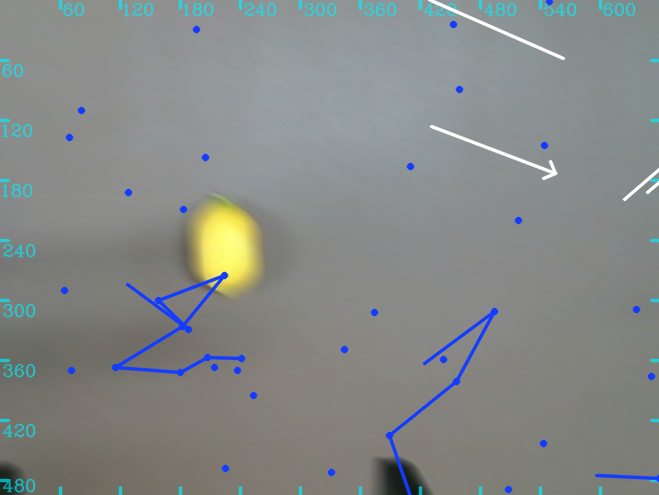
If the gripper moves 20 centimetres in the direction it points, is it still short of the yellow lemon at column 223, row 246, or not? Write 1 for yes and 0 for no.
1
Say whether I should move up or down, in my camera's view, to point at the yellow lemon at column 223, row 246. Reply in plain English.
The answer is up.
